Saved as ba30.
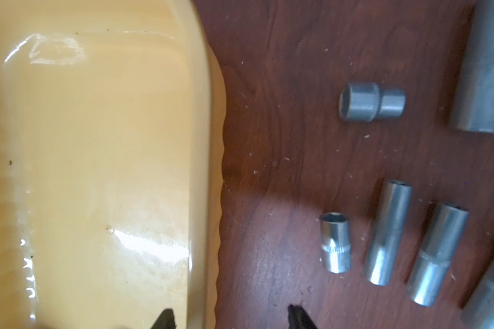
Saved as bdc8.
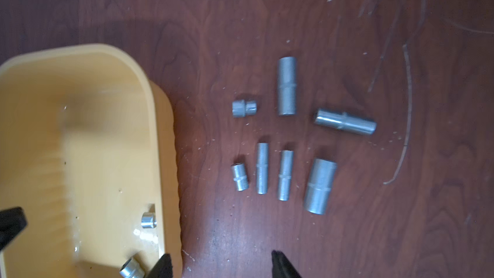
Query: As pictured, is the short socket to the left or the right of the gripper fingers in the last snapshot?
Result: right
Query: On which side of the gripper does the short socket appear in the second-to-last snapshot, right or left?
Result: right
